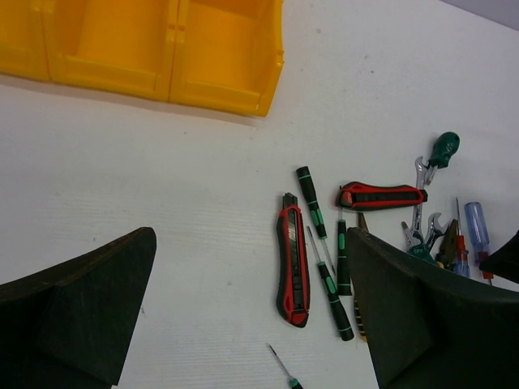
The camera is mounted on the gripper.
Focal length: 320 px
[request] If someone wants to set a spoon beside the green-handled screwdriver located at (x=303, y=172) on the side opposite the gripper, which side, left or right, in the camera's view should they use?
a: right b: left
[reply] a
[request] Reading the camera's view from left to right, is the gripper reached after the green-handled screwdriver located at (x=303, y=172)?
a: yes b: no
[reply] b
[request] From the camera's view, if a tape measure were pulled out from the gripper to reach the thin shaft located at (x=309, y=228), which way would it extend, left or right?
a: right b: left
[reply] a
